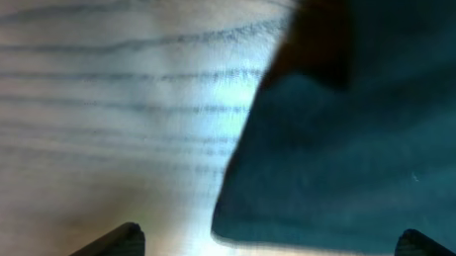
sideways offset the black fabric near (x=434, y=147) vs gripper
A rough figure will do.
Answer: Something like 6 cm to the right.
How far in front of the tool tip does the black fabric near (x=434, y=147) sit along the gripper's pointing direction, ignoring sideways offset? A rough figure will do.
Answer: 4 cm along the approach axis.
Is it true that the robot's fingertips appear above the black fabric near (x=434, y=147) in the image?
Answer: No.
